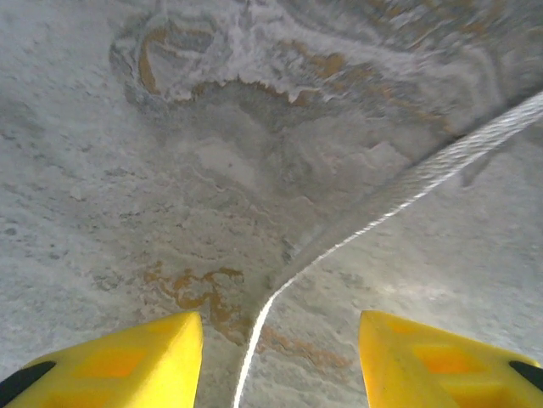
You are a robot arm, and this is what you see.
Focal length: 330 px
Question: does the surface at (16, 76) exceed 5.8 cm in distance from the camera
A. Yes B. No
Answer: A. Yes

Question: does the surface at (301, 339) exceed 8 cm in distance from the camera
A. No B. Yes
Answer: B. Yes

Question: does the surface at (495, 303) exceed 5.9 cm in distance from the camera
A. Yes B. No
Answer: A. Yes

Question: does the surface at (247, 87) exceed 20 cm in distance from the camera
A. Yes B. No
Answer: B. No

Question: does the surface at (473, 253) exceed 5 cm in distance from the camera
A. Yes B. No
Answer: A. Yes

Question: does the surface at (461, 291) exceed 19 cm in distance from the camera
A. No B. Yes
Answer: A. No

